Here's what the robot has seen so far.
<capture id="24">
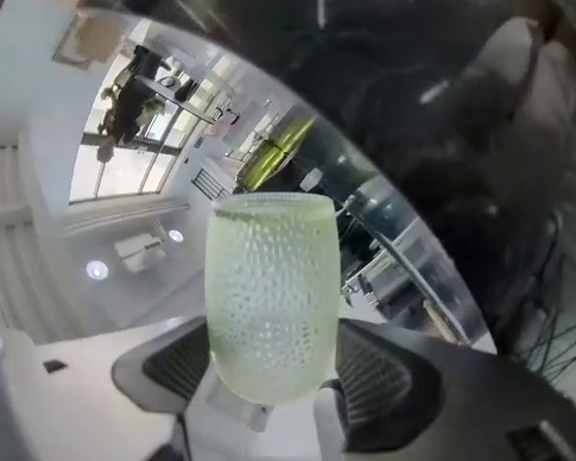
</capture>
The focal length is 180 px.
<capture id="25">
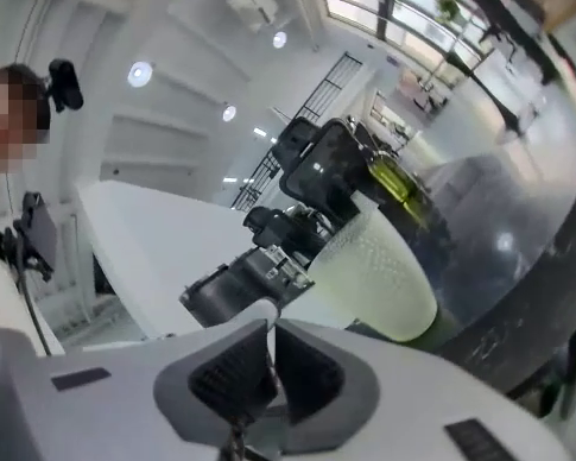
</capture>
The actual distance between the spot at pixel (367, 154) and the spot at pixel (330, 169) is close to 60 centimeters.
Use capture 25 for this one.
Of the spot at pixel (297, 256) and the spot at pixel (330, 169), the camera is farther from the spot at pixel (297, 256).
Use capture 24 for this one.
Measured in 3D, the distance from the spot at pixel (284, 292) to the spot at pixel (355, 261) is 127 centimeters.
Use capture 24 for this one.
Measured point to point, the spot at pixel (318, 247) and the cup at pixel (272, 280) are 3 centimeters apart.
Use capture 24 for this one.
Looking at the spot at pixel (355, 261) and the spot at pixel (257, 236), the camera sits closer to the spot at pixel (257, 236).
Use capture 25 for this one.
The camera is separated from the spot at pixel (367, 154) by 39 centimeters.
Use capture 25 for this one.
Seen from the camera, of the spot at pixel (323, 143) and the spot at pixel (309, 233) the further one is the spot at pixel (309, 233).
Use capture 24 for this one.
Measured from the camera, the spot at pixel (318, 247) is 8 centimeters away.
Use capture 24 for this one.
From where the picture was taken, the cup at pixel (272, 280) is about 8 centimeters away.
